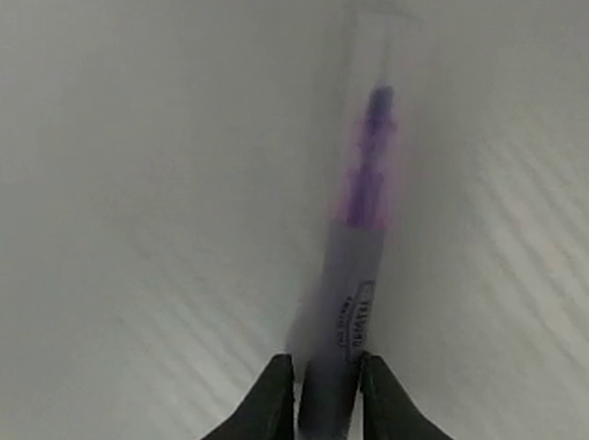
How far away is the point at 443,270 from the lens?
0.144 m

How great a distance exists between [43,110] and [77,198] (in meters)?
0.019

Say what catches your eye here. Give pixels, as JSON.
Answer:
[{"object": "clear pen", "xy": [369, 143]}]

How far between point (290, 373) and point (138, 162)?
0.053 metres

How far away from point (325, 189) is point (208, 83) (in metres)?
0.031

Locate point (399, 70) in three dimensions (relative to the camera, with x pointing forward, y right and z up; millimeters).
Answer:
(139, 20, 29)

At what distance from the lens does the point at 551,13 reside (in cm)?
13.4

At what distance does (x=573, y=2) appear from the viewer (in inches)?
5.24

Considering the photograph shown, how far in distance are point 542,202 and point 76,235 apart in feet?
0.315

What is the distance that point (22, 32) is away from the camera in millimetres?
149

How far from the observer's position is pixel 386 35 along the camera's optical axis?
5.47 inches

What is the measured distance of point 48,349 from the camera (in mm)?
159

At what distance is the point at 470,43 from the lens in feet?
0.449

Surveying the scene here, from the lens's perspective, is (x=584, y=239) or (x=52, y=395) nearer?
(x=584, y=239)

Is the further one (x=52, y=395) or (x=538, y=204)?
(x=52, y=395)

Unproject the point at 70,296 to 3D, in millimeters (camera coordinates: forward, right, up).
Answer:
(156, -48, -17)

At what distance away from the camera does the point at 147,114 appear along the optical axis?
148 millimetres
